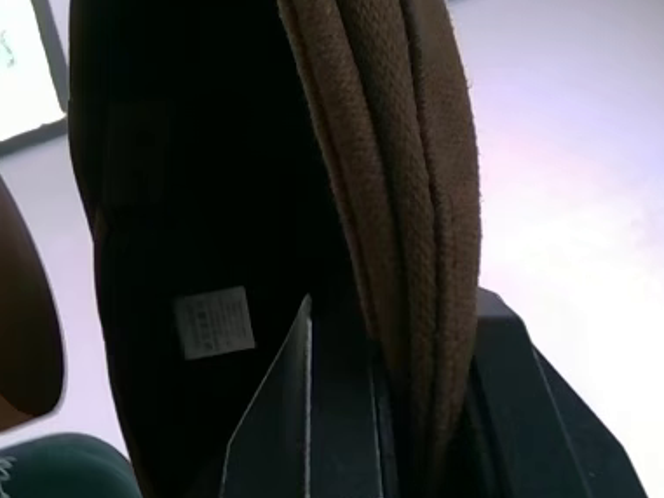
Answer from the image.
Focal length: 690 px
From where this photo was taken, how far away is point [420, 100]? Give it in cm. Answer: 6.4 cm.
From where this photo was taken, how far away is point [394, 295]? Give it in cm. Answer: 6.4 cm.
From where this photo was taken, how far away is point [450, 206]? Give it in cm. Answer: 6.4 cm.
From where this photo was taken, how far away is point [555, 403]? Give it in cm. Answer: 6.4 cm.
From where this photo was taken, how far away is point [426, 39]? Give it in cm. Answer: 6.6 cm.
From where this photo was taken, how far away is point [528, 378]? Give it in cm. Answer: 6.6 cm.
